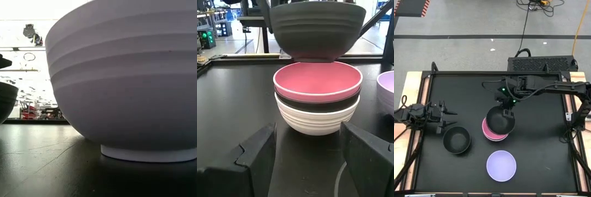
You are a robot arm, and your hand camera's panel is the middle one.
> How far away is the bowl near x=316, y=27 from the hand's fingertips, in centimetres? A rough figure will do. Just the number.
15
